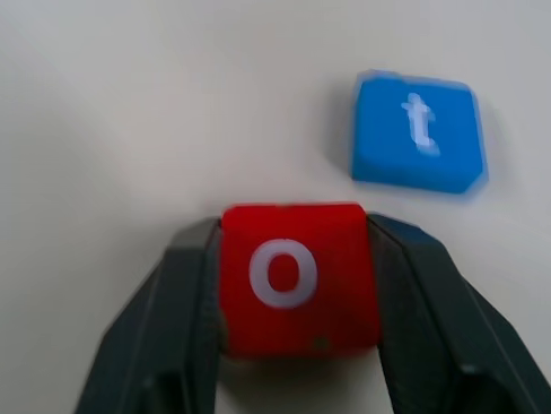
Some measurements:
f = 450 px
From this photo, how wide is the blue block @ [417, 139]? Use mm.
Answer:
Just about 32 mm.
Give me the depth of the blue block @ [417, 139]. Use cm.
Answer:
Around 11.1 cm.
